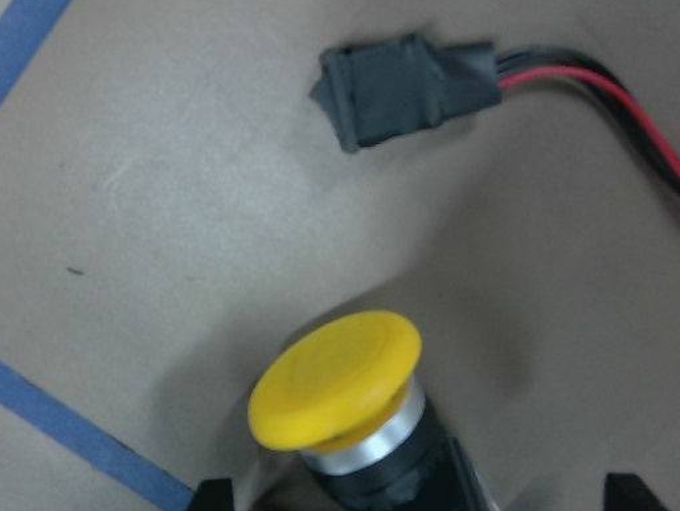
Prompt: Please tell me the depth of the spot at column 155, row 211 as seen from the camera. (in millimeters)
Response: I'd estimate 145mm.

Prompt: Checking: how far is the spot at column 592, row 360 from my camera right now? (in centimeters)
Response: That's 15.3cm.

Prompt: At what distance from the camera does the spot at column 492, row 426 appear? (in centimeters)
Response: Depth: 15.7cm.

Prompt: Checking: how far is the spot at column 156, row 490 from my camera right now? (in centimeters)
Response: 16.2cm from the camera.

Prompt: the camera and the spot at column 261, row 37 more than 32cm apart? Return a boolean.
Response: False

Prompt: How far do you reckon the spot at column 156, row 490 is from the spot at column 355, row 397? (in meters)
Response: Roughly 0.079m.

